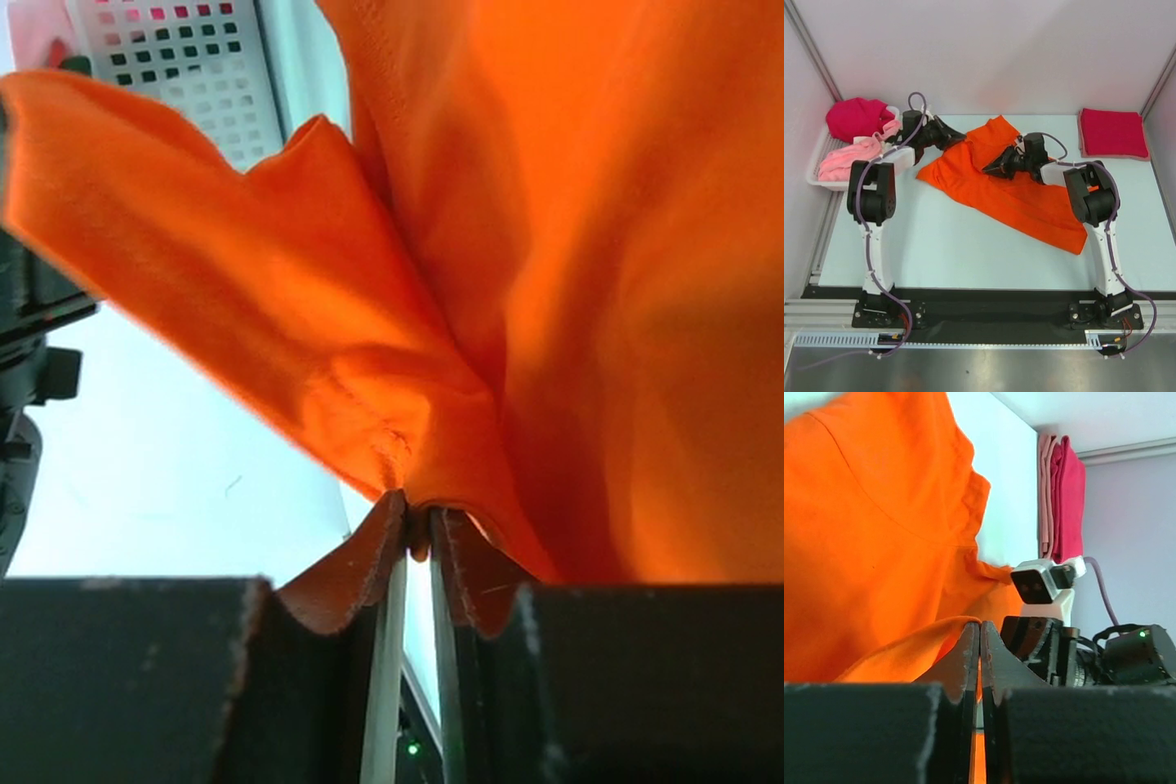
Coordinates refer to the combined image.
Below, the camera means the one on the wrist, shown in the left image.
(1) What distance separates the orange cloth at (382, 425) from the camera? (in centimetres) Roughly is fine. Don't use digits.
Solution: eighteen centimetres
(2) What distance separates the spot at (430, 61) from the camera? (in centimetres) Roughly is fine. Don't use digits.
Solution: eighteen centimetres
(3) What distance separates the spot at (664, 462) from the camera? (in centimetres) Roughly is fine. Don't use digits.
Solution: fourteen centimetres
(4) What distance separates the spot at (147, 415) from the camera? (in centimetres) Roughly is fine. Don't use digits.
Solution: seventy-two centimetres
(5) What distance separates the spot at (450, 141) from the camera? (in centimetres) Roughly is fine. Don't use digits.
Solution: nineteen centimetres
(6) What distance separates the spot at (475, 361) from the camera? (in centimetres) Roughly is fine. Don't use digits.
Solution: twenty-one centimetres
